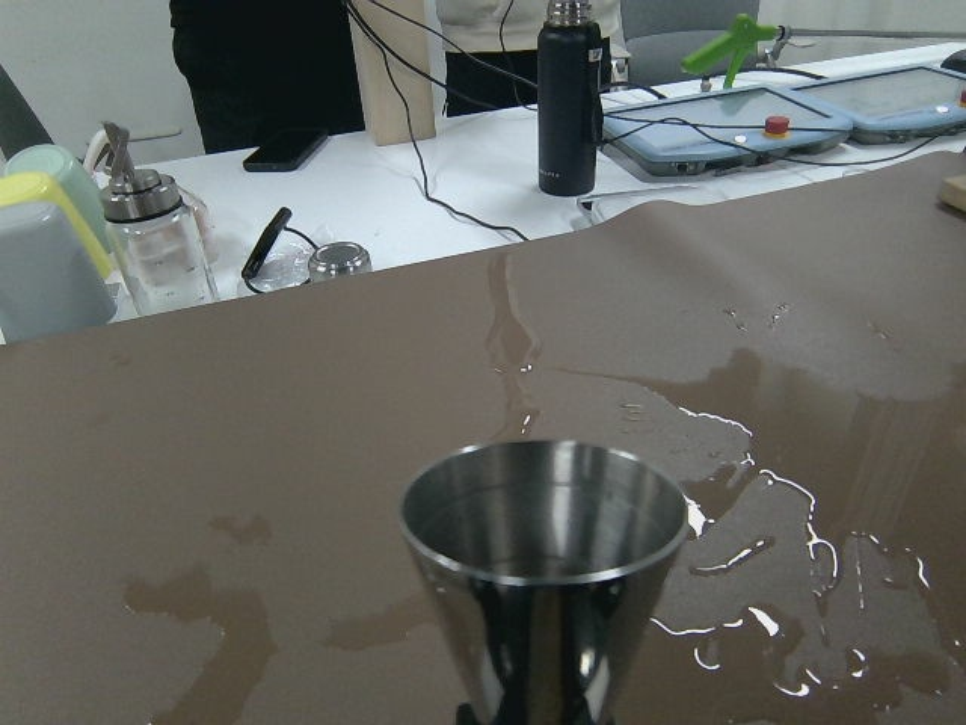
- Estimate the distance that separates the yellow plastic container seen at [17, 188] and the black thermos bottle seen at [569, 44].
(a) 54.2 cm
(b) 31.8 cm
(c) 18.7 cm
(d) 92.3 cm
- a
